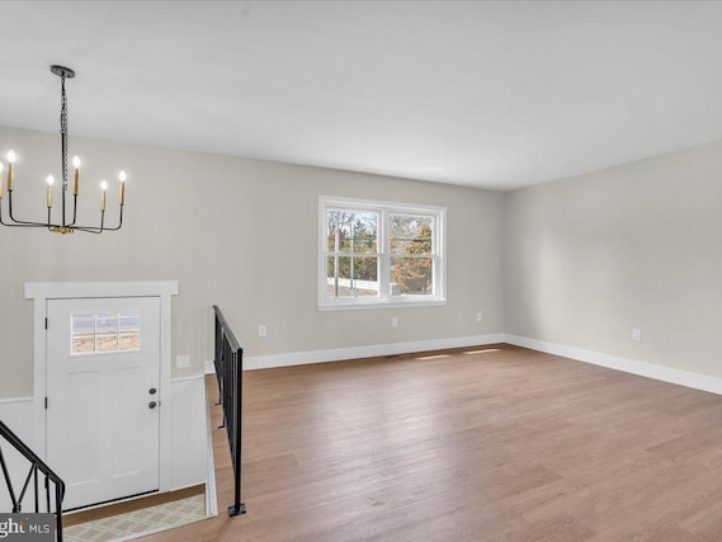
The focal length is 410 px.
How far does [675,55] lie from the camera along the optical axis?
224 centimetres

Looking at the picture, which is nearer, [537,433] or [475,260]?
[537,433]

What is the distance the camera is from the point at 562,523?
6.14ft

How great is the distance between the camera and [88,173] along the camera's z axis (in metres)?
3.79

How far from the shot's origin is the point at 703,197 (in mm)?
3724

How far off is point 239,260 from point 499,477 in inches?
126

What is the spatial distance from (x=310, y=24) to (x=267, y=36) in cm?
26

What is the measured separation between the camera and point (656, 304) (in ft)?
13.4

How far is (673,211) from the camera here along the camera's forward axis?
3956mm

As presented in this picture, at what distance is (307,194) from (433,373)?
95.9 inches

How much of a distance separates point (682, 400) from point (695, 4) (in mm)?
3133

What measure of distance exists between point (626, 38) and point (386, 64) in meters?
1.27

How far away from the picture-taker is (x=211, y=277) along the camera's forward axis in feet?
13.9

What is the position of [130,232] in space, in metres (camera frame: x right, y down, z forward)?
(-2.18, -0.36, 3.93)

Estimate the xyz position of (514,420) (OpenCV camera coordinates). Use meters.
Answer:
(1.17, 1.14, 3.07)

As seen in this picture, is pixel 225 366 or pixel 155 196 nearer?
pixel 225 366

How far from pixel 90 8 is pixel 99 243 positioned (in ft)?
7.88

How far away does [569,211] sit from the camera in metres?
5.02

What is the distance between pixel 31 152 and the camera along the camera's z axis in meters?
3.61

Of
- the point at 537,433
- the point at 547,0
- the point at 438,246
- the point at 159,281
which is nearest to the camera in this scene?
the point at 547,0

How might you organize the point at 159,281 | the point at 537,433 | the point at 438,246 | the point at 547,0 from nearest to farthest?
the point at 547,0 → the point at 537,433 → the point at 159,281 → the point at 438,246

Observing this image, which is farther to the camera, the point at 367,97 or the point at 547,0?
the point at 367,97

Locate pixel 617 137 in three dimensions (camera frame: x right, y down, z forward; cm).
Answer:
(229, -119, 358)
